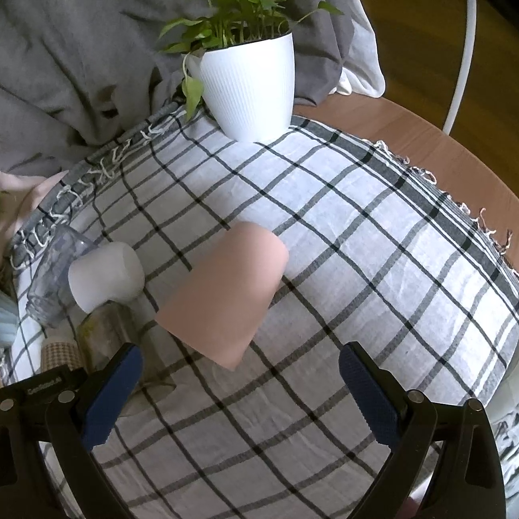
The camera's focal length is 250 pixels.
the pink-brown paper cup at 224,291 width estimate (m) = 0.065
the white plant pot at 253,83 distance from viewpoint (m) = 0.218
